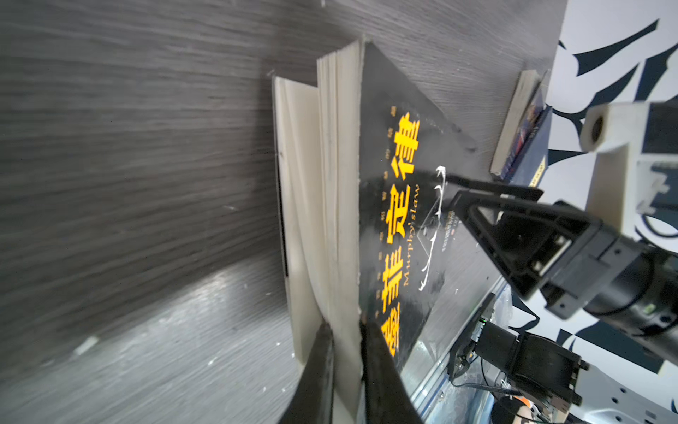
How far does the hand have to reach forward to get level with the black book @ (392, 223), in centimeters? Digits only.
3.2

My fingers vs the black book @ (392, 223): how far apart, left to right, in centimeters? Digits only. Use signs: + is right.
2.2

